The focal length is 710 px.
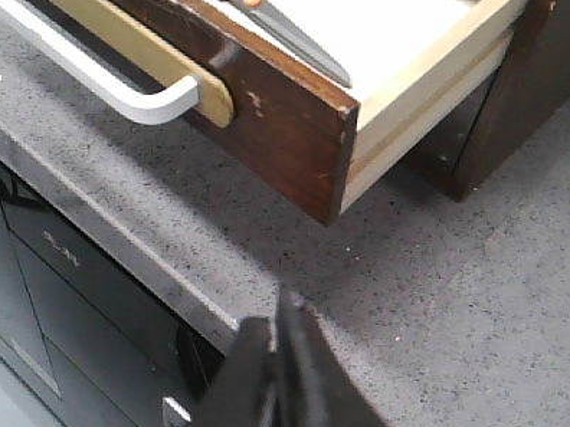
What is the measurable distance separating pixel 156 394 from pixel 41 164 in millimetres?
298

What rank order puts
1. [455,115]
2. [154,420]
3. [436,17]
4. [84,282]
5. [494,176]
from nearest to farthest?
[436,17], [455,115], [494,176], [84,282], [154,420]

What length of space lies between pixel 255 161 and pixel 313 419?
0.255 metres

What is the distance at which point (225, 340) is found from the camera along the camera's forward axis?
0.431 metres

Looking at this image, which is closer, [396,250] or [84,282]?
[396,250]

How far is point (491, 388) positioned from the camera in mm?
400

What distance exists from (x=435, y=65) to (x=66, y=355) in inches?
26.69

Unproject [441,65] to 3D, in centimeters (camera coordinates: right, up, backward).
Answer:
(6.8, 6.5, -31.0)

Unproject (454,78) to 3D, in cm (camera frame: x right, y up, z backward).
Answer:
(8.1, 6.5, -34.1)

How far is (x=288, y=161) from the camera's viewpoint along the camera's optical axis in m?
0.308

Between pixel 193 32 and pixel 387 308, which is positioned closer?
pixel 193 32

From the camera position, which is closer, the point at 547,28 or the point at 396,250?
the point at 547,28

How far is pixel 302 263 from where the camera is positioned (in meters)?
0.436

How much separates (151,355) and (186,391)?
0.141ft

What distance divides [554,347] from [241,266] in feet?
0.616

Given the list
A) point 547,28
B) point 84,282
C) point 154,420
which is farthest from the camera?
point 154,420

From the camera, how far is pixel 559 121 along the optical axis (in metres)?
0.539

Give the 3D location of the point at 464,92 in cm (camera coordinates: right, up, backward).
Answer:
(9.3, 6.3, -37.0)

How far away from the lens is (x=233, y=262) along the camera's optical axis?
0.434 metres

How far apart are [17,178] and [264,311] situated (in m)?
0.268

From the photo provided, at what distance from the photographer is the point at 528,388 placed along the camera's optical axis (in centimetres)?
40.2

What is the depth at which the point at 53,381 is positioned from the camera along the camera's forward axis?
1.019 m

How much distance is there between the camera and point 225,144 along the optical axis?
0.344 meters
